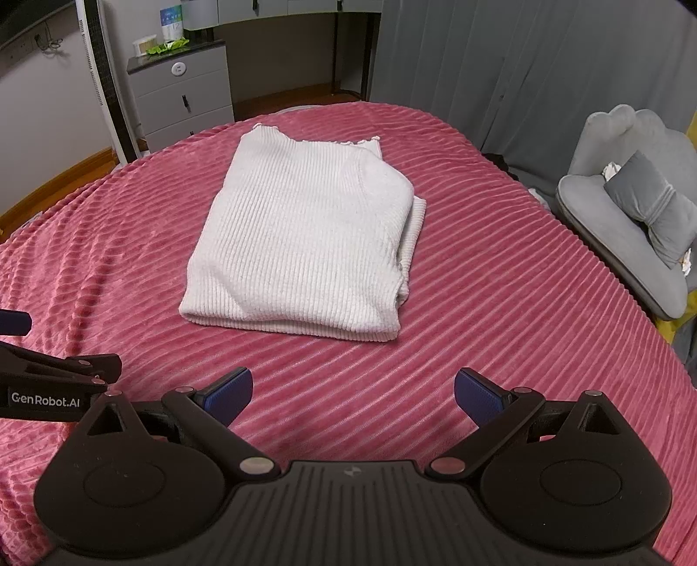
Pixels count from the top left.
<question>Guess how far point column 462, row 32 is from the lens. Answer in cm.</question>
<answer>86.9</answer>
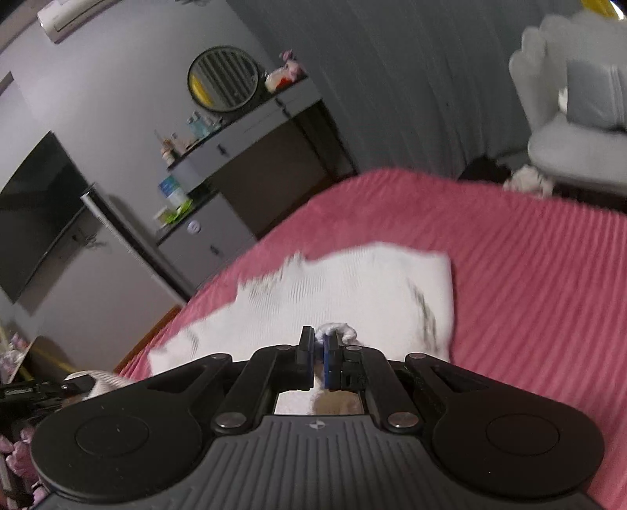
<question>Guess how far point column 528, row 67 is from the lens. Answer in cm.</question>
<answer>42.3</answer>
